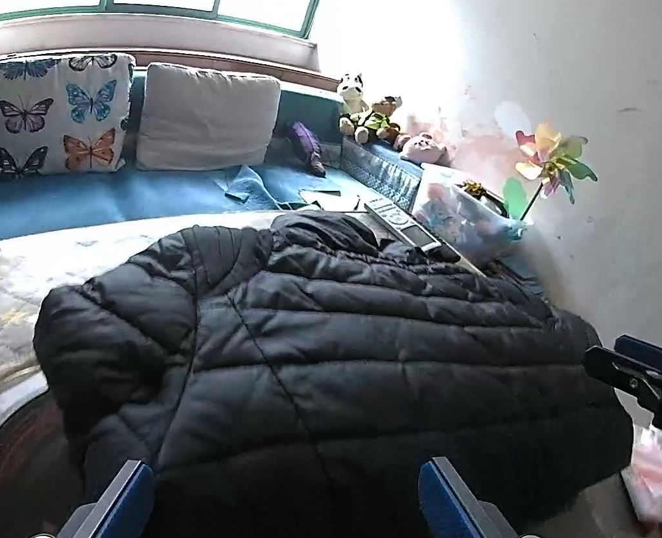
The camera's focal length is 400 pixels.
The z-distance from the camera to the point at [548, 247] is 1.69 m.
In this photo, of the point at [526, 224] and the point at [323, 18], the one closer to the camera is the point at [526, 224].
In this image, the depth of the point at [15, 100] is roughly 1.16 m.
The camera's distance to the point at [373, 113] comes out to 2.33 m.
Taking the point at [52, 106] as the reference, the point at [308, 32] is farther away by 1.74 m.
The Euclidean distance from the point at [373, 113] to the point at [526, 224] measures 1.15 m.
